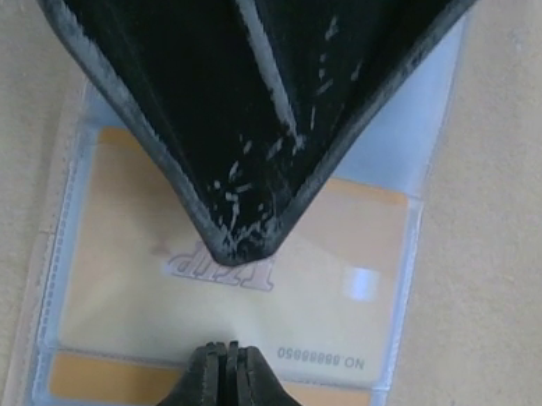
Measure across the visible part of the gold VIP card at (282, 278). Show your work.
Actual span ≈ 9.6 cm
Edge pixels: (61, 233), (402, 303)
Span in pixels = √((402 − 61)² + (303 − 233)²) = 348 px
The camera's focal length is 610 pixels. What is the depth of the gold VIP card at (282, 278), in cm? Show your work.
Depth = focal length × actual span / span in pixels = 610 × 9.6 / 348 = 16.8 cm
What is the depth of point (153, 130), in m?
0.094
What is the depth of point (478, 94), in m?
0.188
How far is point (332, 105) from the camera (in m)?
0.100
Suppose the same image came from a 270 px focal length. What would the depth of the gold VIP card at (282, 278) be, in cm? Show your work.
Depth = focal length × actual span / span in pixels = 270 × 9.6 / 348 = 7.4 cm
